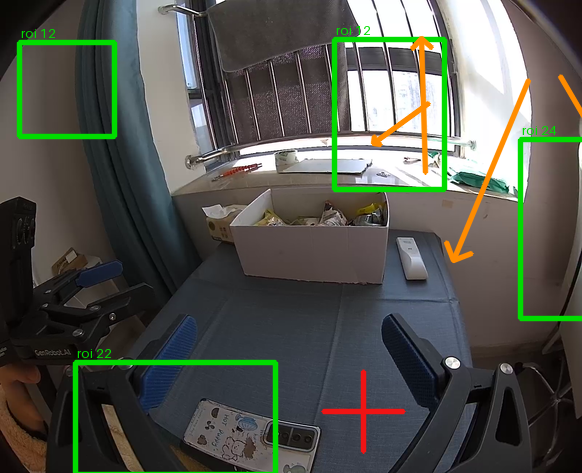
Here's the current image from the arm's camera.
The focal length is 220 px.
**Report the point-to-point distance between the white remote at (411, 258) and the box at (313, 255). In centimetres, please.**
19.8 cm

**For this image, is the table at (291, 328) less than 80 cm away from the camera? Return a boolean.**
True

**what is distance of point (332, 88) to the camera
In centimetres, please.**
73.9 cm

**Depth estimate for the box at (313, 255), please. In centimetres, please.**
39.3 cm

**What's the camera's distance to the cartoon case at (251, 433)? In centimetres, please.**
19.6 cm

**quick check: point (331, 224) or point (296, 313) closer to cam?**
Point (296, 313)

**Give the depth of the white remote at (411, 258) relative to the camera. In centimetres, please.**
39.1 cm

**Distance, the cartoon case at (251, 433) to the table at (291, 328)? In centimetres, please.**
17.9 cm

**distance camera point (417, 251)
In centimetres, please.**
41.6 cm

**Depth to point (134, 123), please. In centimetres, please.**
49.5 cm

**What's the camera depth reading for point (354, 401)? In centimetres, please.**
22.2 cm

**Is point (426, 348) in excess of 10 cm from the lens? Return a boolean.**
False

